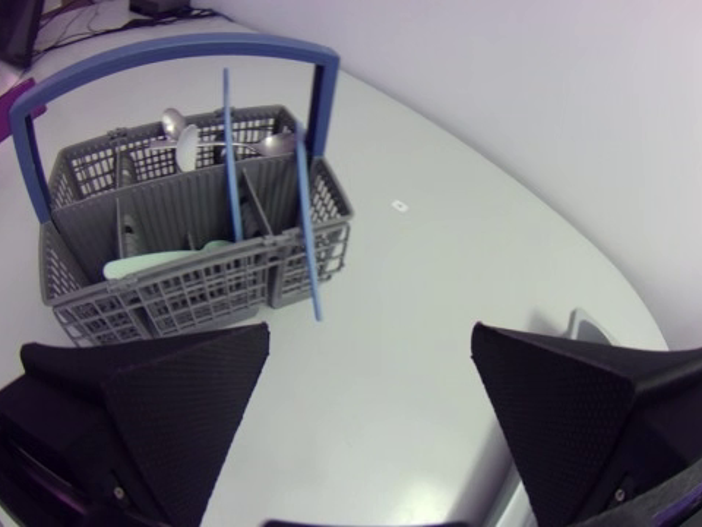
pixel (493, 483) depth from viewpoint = 25 centimeters
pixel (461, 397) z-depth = 30 centimeters
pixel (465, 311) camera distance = 36 centimeters
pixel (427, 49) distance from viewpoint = 51 centimeters
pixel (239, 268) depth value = 21 centimeters
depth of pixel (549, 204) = 56 centimeters
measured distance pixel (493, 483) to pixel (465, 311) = 20 centimeters
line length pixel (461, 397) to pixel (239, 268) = 24 centimeters
